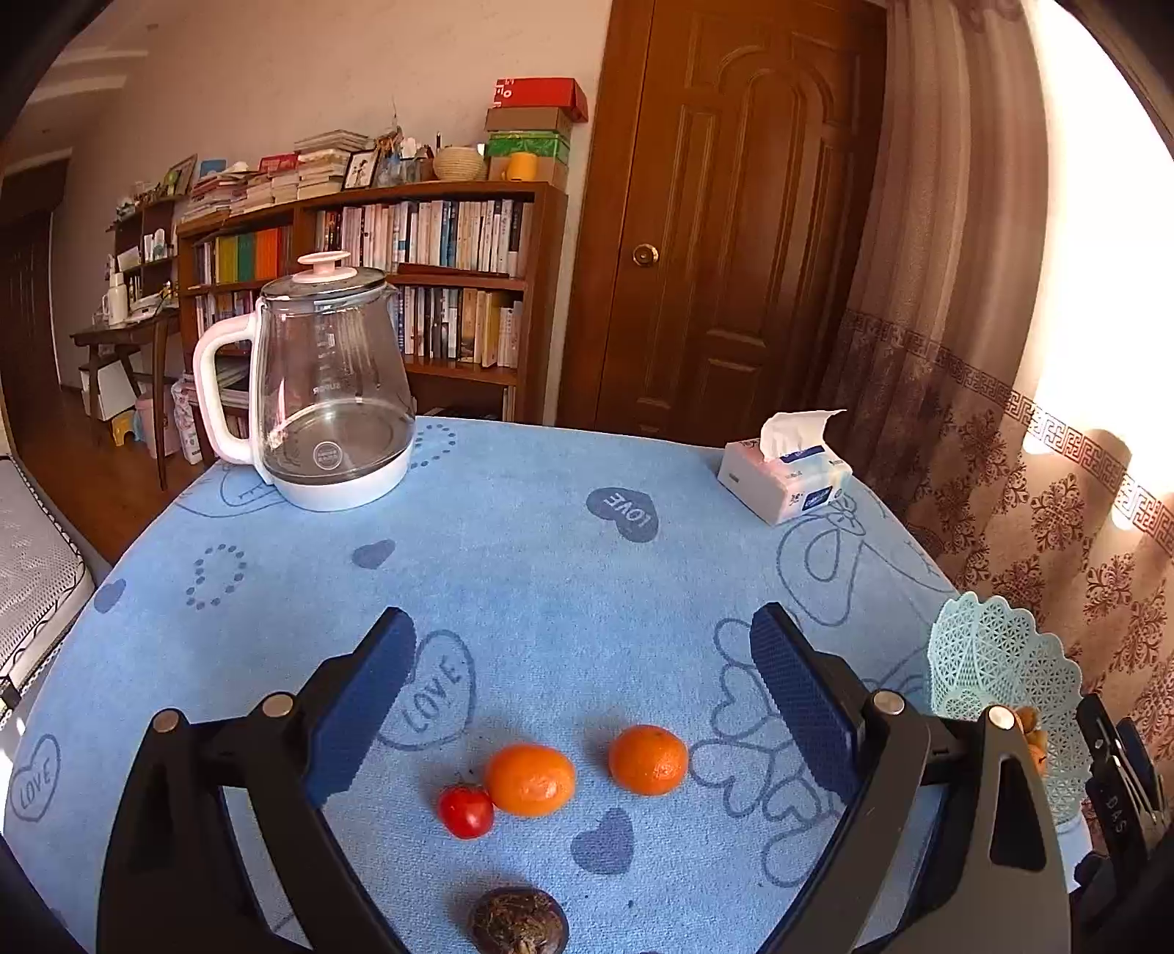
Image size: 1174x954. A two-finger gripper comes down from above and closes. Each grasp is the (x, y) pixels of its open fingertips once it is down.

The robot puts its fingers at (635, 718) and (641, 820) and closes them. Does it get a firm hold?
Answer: Yes

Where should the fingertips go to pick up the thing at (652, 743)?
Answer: [[593, 737], [695, 795]]

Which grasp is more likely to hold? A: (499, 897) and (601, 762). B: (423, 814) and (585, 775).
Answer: B

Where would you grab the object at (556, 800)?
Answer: [[483, 747], [529, 845]]

